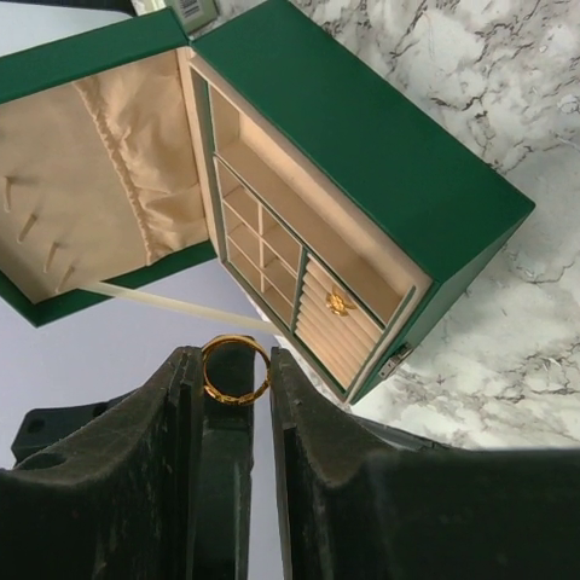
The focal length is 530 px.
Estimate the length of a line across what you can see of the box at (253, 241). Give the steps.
Physical span ≈ 25.4 cm
Edges: (24, 52), (400, 362)
Apparent span = √((400 − 24)² + (362 − 52)²) = 487 px
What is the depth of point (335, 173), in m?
0.228
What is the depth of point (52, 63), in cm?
25.6
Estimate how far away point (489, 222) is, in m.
0.217
